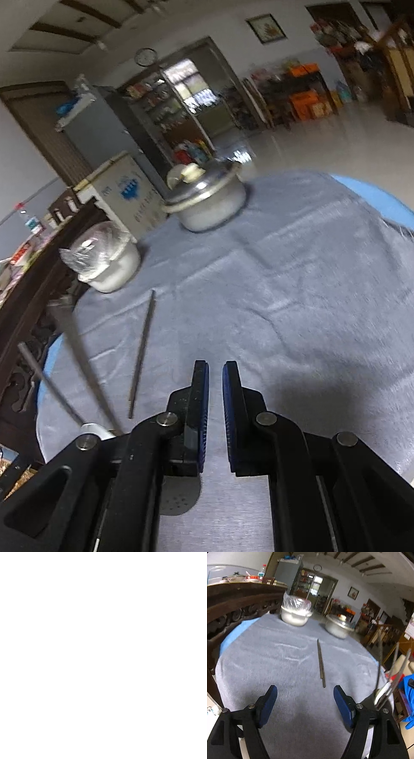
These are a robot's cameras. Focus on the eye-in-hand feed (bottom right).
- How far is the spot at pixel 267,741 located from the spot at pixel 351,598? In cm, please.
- 527.5 cm
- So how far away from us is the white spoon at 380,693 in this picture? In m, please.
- 0.152 m
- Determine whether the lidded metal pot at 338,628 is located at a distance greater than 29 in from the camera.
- nope
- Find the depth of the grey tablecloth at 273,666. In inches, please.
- 9.8 in
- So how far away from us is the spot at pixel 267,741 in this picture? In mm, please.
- 106 mm
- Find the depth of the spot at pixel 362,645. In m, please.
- 3.100 m
